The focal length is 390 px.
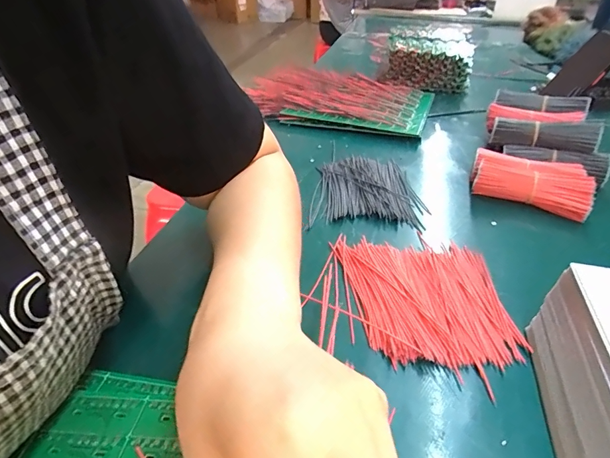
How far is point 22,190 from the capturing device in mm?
180

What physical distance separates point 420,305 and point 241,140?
7.17 inches

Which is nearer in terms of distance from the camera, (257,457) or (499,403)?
(257,457)

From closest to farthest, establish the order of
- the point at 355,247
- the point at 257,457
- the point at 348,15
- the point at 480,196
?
the point at 257,457, the point at 355,247, the point at 480,196, the point at 348,15

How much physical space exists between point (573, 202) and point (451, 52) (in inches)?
15.57

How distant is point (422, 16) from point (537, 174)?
1.145 meters

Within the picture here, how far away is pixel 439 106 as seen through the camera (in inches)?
25.60

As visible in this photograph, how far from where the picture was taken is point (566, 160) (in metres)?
0.447

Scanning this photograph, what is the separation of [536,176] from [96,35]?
1.333 ft

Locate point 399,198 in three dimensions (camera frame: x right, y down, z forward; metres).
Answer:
(0.102, -0.033, 0.412)

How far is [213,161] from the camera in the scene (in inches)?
10.81

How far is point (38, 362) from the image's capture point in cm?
17.7

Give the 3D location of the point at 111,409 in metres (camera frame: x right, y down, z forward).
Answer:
(-0.105, 0.099, 0.228)

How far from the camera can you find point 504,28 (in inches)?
45.31

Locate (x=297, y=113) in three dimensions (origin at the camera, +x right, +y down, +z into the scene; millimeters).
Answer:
(-9, -172, 591)

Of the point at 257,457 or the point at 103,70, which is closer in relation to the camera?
the point at 257,457

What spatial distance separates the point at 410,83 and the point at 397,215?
413mm

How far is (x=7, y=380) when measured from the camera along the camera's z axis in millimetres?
167

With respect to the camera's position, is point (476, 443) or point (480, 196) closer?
point (476, 443)

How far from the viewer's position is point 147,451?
8.20 inches

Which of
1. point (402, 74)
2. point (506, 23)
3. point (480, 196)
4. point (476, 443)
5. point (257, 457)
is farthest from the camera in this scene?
point (506, 23)

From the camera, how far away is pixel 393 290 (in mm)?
308
